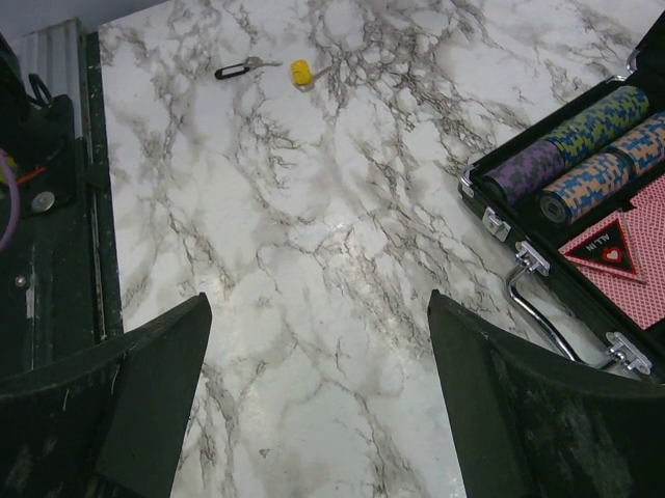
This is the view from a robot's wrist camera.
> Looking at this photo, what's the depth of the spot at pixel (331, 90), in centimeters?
50.5
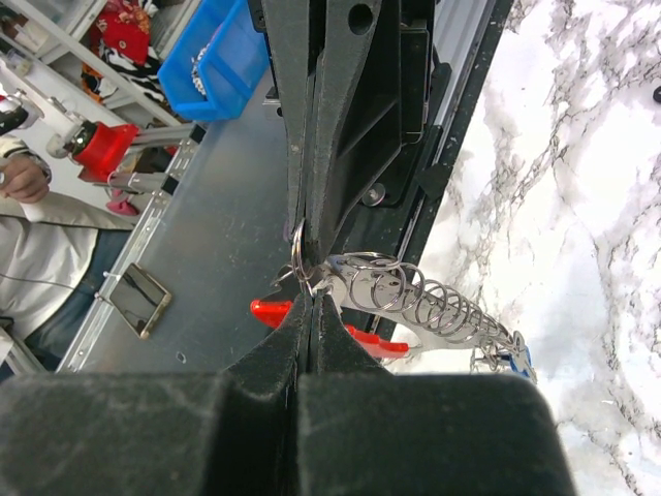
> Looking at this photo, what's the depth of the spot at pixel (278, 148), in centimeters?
62.2
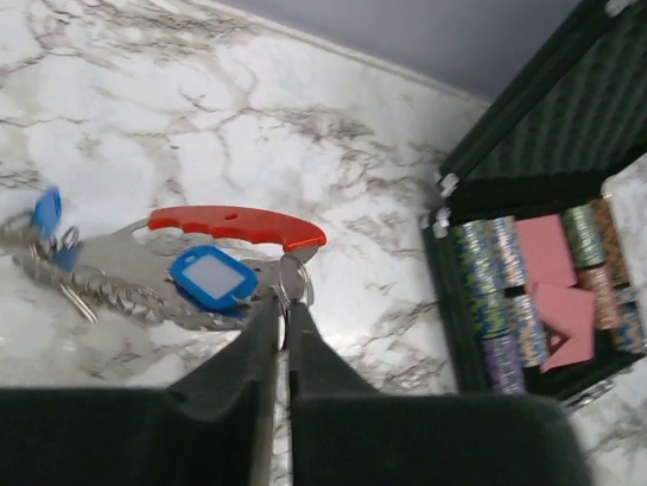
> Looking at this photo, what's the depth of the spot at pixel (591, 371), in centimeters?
50.2
